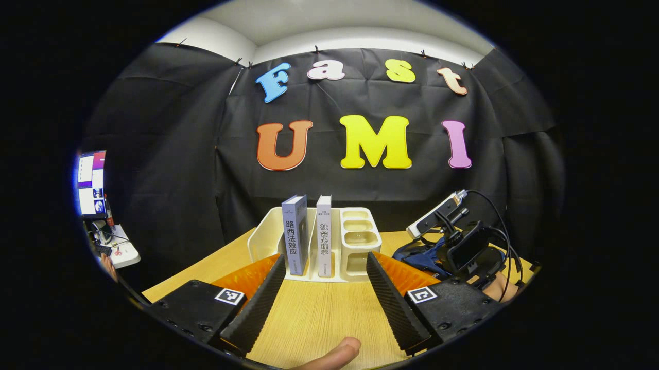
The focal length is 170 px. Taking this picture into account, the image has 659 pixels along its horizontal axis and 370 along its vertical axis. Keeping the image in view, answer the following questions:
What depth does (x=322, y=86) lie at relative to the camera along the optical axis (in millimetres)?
733

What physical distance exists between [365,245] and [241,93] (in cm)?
112.3

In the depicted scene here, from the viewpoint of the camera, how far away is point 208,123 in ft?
2.199

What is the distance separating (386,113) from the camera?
69.4 cm

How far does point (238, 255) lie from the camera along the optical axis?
44.3 centimetres

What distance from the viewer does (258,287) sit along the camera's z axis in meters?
0.081

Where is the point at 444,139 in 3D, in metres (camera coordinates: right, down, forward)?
(0.578, -0.274, 0.633)

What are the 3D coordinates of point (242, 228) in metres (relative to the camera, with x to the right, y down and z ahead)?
(-0.490, 0.270, 0.810)

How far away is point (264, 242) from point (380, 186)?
0.548m

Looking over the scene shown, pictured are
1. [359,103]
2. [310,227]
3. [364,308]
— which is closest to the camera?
[364,308]

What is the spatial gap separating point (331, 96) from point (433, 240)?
0.918 m

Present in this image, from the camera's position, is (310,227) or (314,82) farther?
(314,82)

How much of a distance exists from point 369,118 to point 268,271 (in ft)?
2.600

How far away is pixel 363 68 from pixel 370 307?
1.177 metres

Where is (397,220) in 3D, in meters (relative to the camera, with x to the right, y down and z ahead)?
(0.328, 0.182, 0.715)

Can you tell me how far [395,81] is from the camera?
2.202ft

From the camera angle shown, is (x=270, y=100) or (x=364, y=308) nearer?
(x=364, y=308)

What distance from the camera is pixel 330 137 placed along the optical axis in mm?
736

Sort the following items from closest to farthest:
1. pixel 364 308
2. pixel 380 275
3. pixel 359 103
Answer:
pixel 380 275 < pixel 364 308 < pixel 359 103

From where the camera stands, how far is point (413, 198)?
68.9cm

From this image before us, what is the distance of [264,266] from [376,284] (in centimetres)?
9.4

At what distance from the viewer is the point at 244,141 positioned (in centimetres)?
77.1

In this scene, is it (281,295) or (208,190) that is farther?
(208,190)
